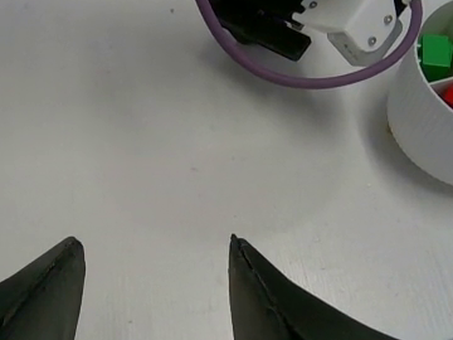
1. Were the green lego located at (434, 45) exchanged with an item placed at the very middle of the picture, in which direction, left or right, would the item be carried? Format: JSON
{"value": "right"}
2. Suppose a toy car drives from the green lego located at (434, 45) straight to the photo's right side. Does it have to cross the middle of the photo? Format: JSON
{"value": "no"}
